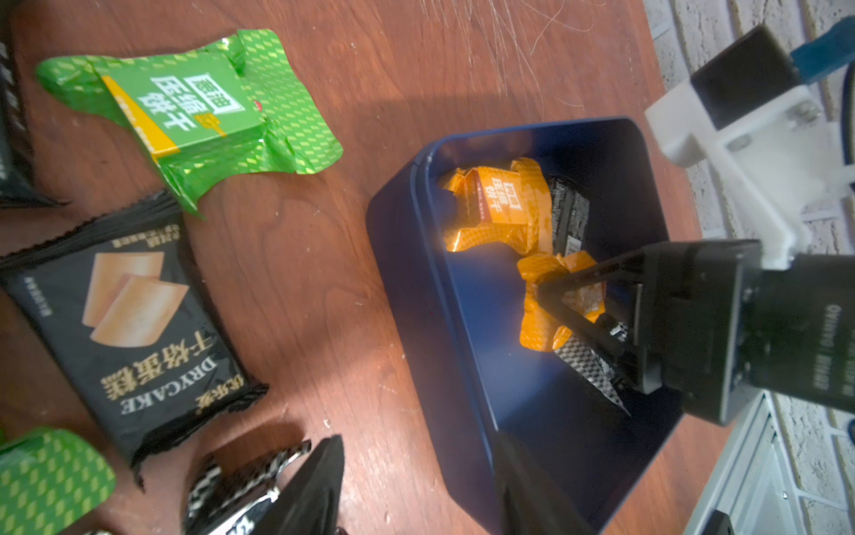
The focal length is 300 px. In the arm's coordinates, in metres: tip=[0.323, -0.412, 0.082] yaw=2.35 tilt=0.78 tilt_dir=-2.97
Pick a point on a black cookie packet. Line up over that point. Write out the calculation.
Black cookie packet: at (108, 292)
Where the gripper would land: (358, 399)
Offset right in the picture: about -0.093 m
Offset up in the picture: about 0.045 m
Picture right, in the arm's axes = (cos(yaw), sin(yaw)) = (cos(2.35), sin(2.35)) = (-0.703, 0.711)
Picture up, in the arm's axes = (-sin(yaw), cos(yaw)) = (-0.711, -0.703)
Move = offset right * picture right + offset up * picture up = -0.093 * (-0.703, 0.711) + 0.045 * (-0.711, -0.703) = (0.033, -0.098) m
Goal = tip + move = (0.323, -0.412) + (0.033, -0.098) = (0.356, -0.510) m
Distance to move = sqrt(0.033^2 + (-0.098)^2) = 0.103 m
Lined up before the move (within 0.02 m)? 0.103 >= 0.02, so no
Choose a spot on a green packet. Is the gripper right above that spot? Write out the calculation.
Green packet: at (217, 108)
Where the gripper would land: (358, 399)
Offset right in the picture: about -0.066 m
Offset up in the picture: about 0.115 m
Picture right, in the arm's axes = (cos(yaw), sin(yaw)) = (cos(2.35), sin(2.35)) = (-0.703, 0.711)
Picture up, in the arm's axes = (-sin(yaw), cos(yaw)) = (-0.711, -0.703)
Move = offset right * picture right + offset up * picture up = -0.066 * (-0.703, 0.711) + 0.115 * (-0.711, -0.703) = (-0.035, -0.128) m
Goal = tip + move = (0.323, -0.412) + (-0.035, -0.128) = (0.288, -0.540) m
Distance to move = sqrt((-0.035)^2 + (-0.128)^2) = 0.133 m
Lined up (within 0.02 m)? 0.133 >= 0.02, so no
